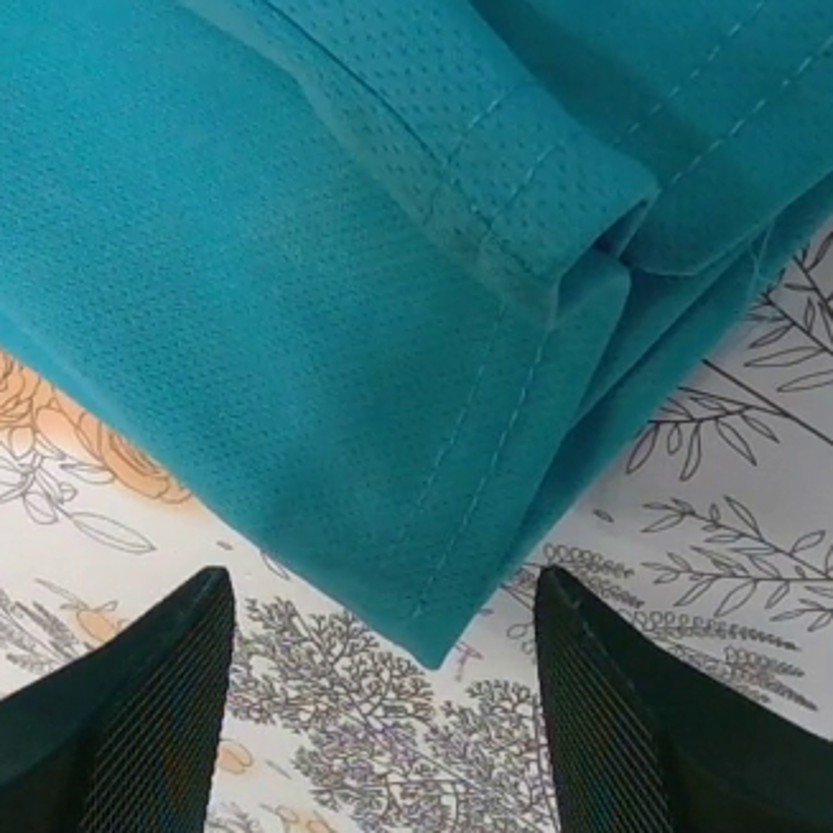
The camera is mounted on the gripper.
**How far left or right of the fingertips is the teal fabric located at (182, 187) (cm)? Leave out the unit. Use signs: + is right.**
-2.8

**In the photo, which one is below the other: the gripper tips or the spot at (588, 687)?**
the spot at (588, 687)

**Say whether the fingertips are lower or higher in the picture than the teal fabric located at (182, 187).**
lower

